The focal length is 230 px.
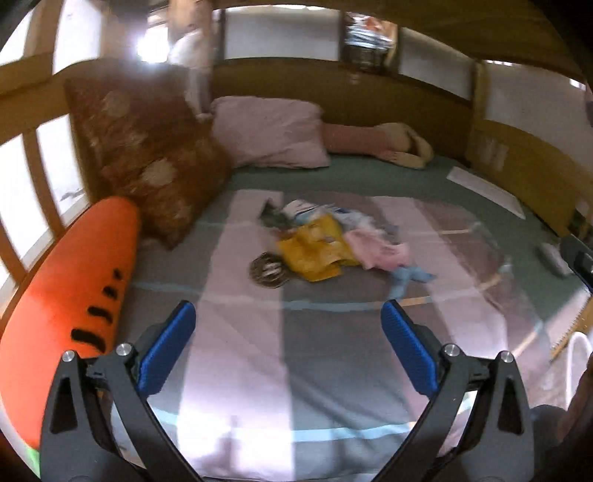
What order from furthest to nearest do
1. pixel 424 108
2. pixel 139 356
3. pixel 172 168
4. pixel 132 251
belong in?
pixel 424 108, pixel 172 168, pixel 132 251, pixel 139 356

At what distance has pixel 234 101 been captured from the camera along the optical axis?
2.809 feet

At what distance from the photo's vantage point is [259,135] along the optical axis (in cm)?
81.0

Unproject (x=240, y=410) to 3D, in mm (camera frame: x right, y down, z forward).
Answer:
(-53, 195, 200)

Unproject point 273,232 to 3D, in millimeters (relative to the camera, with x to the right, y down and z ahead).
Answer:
(-29, -14, 484)

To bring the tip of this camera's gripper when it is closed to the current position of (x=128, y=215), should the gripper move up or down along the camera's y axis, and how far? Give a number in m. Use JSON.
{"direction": "up", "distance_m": 0.079}

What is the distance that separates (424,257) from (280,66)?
1.27 meters

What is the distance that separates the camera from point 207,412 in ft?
0.63

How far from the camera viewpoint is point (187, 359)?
0.812ft

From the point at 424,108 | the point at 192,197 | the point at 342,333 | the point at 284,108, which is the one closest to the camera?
the point at 342,333

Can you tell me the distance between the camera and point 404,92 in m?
1.11

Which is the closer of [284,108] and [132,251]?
[132,251]

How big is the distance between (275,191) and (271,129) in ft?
1.14

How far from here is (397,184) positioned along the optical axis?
2.496ft

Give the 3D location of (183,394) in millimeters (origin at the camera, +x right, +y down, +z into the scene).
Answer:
(-125, 187, 207)

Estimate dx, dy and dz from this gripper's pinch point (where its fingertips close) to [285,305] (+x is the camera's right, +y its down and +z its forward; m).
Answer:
(-0.003, 0.065, 0.204)

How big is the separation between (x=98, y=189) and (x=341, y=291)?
55.6 centimetres

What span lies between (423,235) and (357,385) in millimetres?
413

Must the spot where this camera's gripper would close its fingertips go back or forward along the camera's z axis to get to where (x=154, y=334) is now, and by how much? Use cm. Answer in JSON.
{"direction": "back", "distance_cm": 5.7}

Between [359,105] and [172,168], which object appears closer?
[172,168]

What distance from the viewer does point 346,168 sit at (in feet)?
2.84

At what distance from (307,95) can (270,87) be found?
0.739 ft

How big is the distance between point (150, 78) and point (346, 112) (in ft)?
3.74

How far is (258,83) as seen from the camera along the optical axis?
110.9 centimetres

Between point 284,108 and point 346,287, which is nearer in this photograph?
point 346,287

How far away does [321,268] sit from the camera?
0.37m

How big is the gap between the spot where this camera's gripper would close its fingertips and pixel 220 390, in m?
0.19
